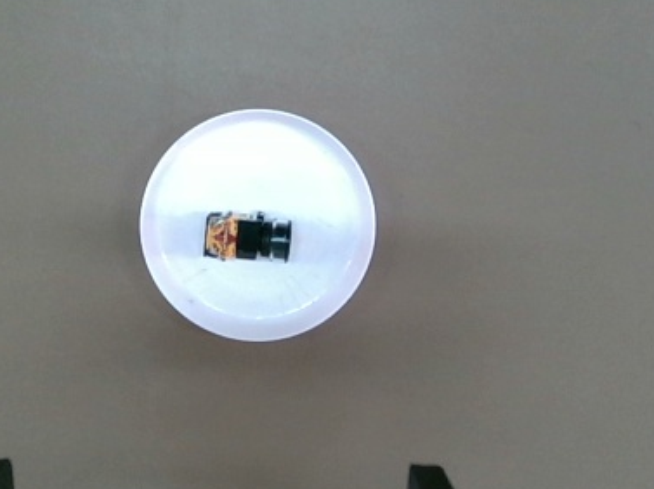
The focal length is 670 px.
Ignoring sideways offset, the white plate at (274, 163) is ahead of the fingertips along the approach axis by 0.38 m.
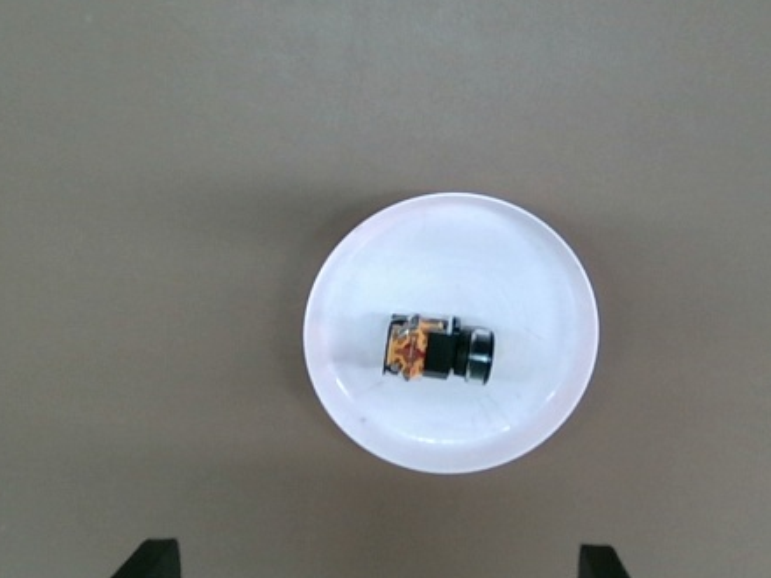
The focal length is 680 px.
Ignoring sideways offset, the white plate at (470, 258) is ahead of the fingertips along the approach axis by 0.27 m.
